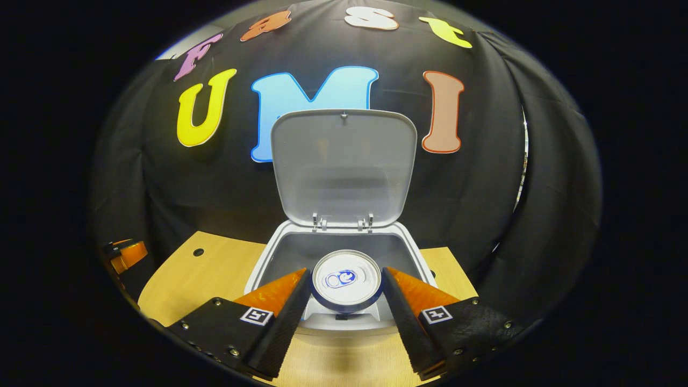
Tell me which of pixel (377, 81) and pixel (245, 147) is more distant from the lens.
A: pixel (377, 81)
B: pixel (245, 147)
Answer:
B
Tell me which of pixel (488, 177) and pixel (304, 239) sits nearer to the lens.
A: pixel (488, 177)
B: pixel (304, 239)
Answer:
B
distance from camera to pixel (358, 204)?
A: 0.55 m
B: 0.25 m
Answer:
B
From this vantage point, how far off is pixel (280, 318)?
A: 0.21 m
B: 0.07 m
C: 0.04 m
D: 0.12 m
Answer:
B
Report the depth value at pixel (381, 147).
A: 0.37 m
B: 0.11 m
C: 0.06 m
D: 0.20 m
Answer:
D
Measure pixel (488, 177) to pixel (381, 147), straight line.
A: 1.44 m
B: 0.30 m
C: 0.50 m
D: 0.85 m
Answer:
C
